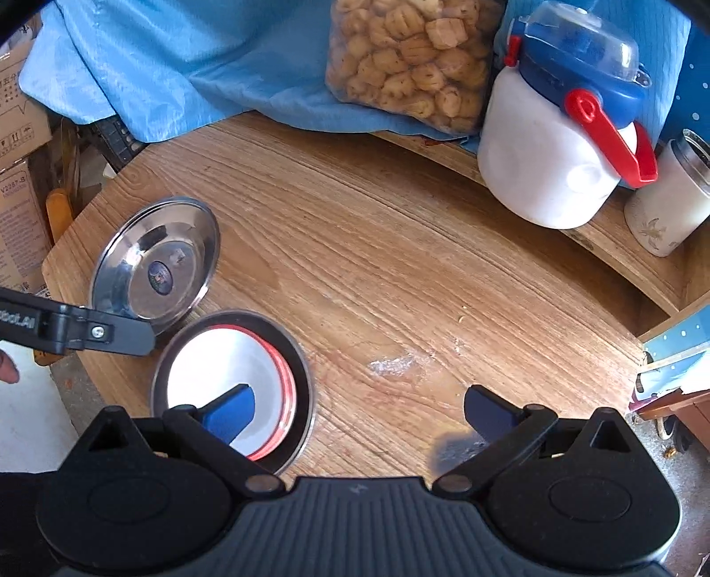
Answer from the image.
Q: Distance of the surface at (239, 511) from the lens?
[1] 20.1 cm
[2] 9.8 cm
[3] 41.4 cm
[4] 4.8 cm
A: [4] 4.8 cm
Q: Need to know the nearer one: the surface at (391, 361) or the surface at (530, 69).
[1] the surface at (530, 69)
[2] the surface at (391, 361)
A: [1] the surface at (530, 69)
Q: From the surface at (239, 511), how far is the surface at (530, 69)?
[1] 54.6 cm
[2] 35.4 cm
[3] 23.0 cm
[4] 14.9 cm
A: [3] 23.0 cm
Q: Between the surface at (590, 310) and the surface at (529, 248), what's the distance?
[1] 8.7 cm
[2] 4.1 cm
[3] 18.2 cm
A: [1] 8.7 cm
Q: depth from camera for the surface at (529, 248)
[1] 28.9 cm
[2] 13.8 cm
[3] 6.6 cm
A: [1] 28.9 cm
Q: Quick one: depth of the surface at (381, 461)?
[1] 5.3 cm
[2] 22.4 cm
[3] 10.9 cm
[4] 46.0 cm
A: [2] 22.4 cm
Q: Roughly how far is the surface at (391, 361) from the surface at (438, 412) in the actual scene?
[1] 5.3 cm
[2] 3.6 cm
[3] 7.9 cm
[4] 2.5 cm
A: [1] 5.3 cm
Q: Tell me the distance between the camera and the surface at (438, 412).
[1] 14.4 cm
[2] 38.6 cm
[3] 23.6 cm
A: [3] 23.6 cm
